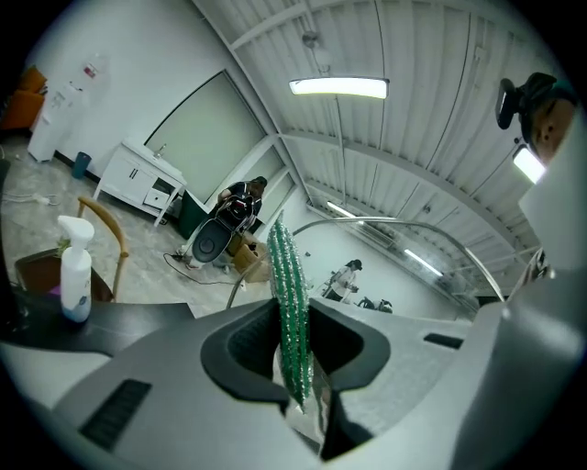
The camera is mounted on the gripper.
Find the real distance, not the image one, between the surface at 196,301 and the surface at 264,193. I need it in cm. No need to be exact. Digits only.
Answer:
296
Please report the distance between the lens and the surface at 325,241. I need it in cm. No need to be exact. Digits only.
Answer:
468
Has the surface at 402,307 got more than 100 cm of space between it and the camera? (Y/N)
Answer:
Y.
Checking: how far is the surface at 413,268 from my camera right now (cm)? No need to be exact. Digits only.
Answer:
331
